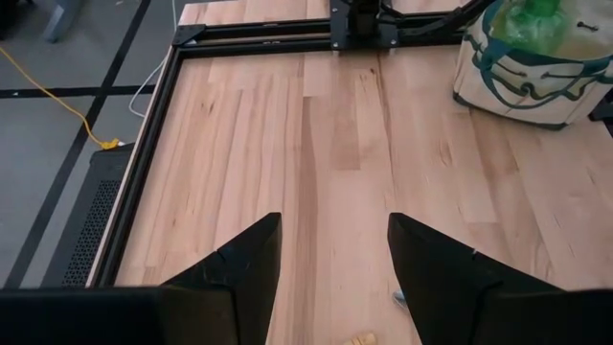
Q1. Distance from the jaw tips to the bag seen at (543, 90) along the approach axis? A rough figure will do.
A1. Roughly 0.32 m.

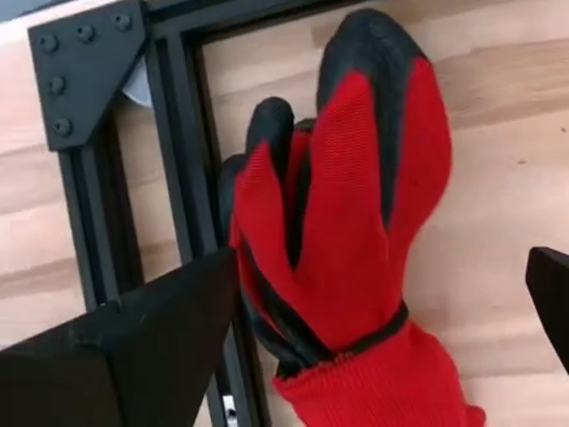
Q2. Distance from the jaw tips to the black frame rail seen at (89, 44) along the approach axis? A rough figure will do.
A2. Roughly 0.11 m.

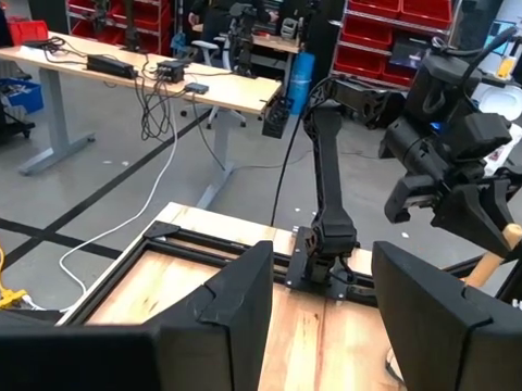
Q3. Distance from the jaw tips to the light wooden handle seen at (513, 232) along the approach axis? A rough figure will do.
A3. Roughly 0.21 m.

